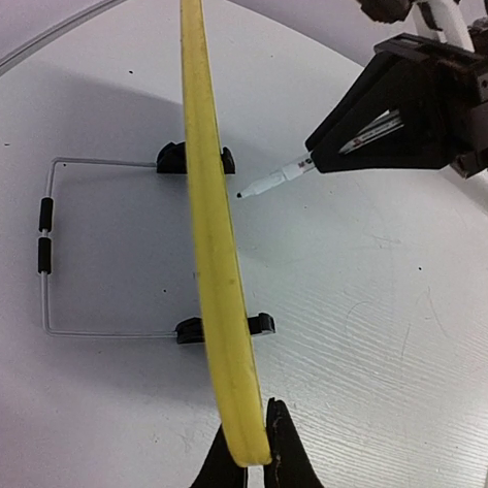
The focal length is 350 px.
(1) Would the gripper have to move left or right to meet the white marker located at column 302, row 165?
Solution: For the white marker located at column 302, row 165, it's right.
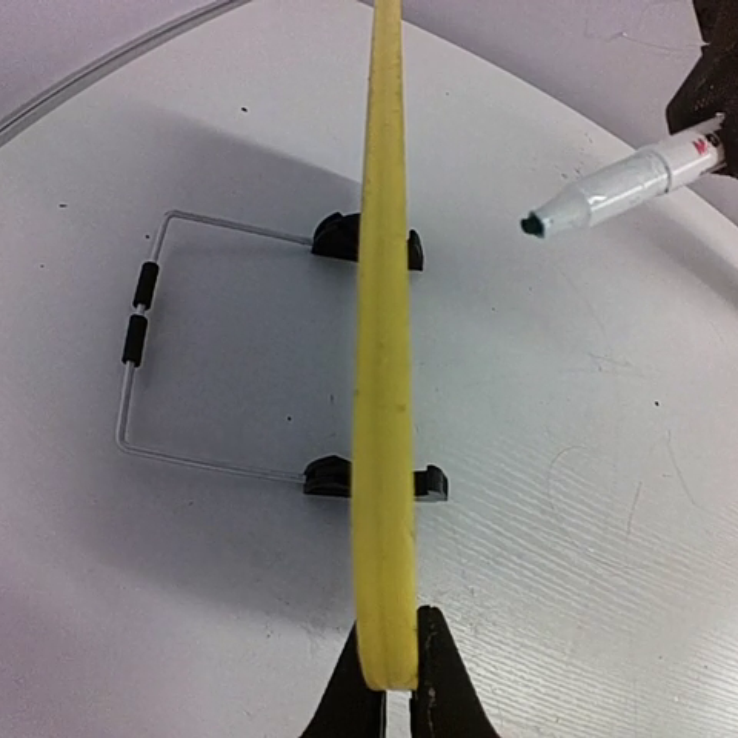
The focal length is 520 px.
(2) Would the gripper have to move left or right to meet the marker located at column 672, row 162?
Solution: For the marker located at column 672, row 162, it's right.
